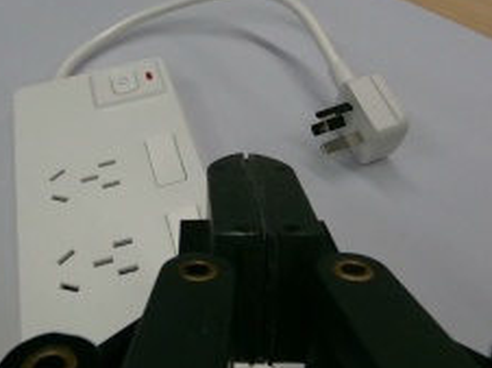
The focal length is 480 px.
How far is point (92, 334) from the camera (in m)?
0.169
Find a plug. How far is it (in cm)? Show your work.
Pixel: (366, 118)
Opposite edges: (328, 107), (406, 128)
Size in the image = √((406 − 328)² + (128 − 107)²) = 81 px
Physical size ≈ 3.6 cm
Distance = focal length × physical size ÷ size in the image = 480 × 3.6 ÷ 81 = 21.3 cm
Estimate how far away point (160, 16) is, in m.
0.336
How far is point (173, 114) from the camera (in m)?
0.236
